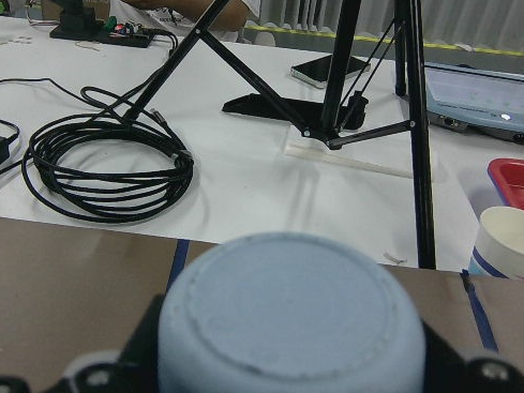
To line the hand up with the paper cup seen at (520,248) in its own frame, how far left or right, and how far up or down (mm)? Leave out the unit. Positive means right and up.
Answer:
(245, -78)
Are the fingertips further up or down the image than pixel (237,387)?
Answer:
up
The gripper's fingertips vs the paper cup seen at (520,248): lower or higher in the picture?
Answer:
lower
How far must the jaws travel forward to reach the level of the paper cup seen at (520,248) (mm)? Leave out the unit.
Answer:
288
